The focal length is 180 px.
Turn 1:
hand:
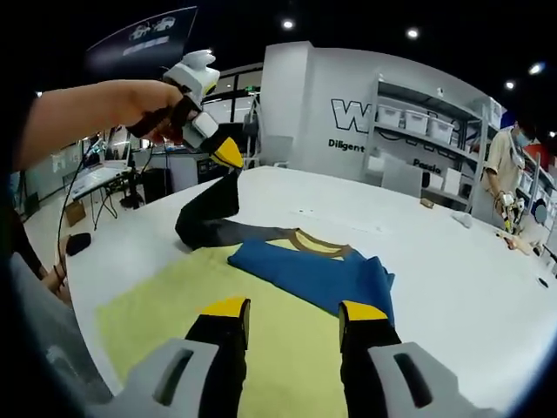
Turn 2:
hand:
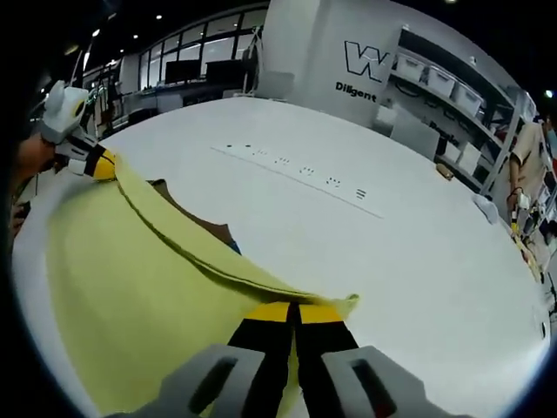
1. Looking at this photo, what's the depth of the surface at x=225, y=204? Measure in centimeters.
18.7 cm.
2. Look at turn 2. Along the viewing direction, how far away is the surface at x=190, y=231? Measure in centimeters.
13.4 cm.
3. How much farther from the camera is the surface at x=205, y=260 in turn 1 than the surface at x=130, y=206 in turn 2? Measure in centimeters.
15.1 cm.
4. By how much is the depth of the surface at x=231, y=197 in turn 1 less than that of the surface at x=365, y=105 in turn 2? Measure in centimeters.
155.6 cm.
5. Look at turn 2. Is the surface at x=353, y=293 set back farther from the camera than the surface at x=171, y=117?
No.
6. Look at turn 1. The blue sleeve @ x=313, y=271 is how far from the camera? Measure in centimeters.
29.7 cm.
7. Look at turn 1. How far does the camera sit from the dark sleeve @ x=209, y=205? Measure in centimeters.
27.7 cm.
